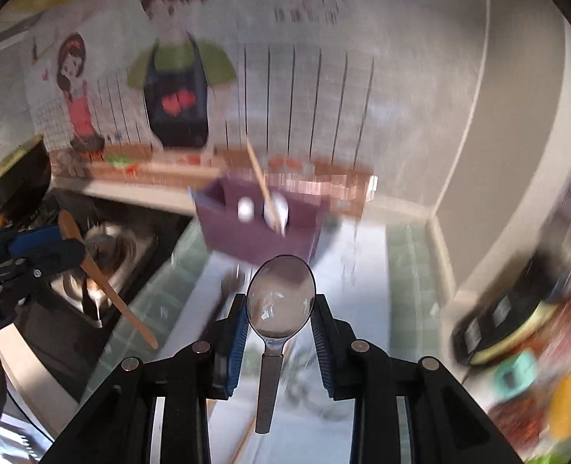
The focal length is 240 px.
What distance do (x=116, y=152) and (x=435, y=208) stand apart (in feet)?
2.55

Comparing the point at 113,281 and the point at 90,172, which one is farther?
the point at 90,172

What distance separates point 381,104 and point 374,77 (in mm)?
45

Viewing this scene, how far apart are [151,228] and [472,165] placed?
0.57m

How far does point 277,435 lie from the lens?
198mm

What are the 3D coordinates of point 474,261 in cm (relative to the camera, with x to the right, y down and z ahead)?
(26.2, 3.9, 25.4)

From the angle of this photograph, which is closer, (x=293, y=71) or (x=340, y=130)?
(x=293, y=71)

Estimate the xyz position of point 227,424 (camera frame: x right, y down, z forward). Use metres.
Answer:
(-0.065, 0.220, 0.204)

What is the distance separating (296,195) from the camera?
35.0cm

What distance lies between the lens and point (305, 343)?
0.956 feet

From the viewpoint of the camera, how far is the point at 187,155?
475mm

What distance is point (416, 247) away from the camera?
0.39m

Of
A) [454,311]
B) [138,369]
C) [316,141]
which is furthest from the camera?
[316,141]

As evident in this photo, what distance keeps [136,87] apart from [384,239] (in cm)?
60.9

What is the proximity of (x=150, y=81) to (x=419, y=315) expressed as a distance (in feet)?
2.12

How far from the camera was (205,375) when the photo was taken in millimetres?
69

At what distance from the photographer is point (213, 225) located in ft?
1.14

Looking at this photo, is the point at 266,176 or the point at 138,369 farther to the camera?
the point at 266,176

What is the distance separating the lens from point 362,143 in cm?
37.8

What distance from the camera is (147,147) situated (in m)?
0.48

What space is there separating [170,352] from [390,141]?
46.5cm

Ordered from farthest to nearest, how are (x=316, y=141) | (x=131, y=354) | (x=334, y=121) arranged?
(x=316, y=141), (x=334, y=121), (x=131, y=354)

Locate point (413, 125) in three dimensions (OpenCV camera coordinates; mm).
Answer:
(212, -176, 329)
